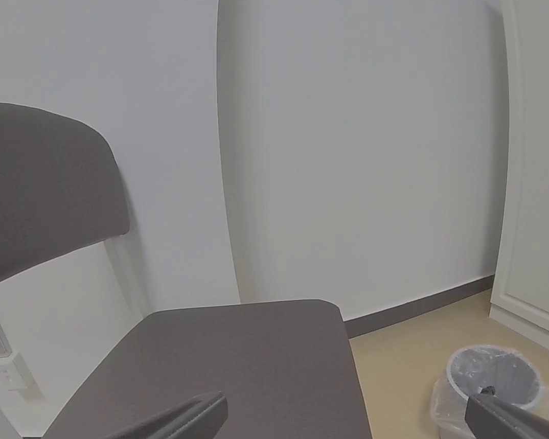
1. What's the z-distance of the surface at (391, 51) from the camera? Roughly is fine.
85 cm
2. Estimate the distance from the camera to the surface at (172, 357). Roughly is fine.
34 cm
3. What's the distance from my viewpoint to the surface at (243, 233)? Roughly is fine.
84 cm
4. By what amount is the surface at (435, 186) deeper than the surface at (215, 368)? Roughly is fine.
67 cm
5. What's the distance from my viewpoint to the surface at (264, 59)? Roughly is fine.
78 cm
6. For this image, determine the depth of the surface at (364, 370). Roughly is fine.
78 cm
